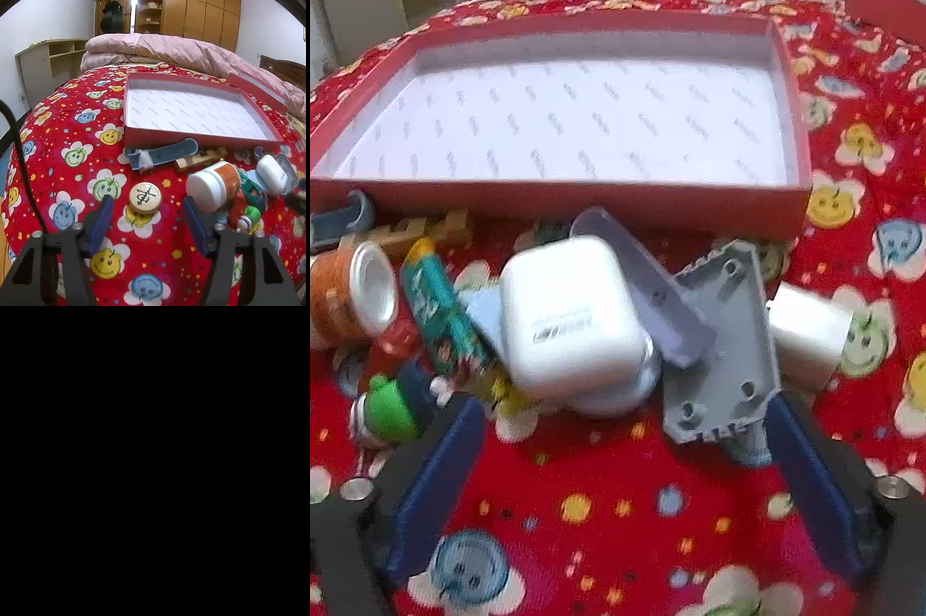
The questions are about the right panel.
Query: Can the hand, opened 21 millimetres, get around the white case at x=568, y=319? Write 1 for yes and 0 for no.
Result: 0
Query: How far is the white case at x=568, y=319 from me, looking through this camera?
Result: 138 millimetres
